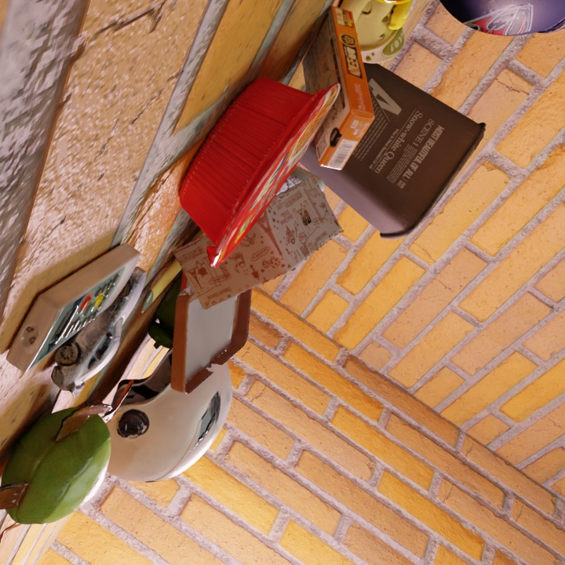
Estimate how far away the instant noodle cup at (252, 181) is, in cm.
63.7
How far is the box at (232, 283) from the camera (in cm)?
86.4
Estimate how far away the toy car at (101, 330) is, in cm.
60.5
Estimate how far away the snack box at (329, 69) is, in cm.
70.7
